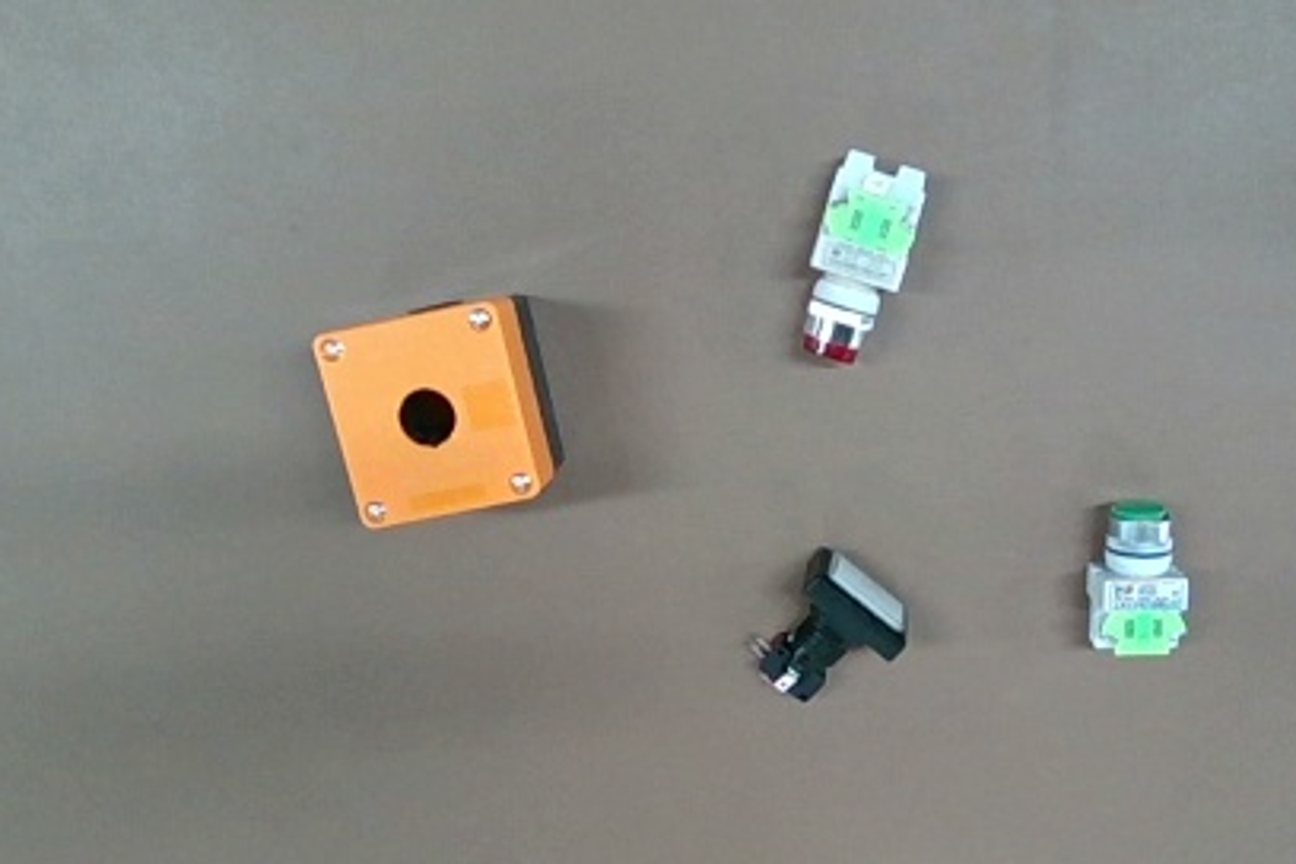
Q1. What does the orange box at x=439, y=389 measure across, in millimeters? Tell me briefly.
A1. Edge to edge, the orange box at x=439, y=389 spans 79 millimeters.

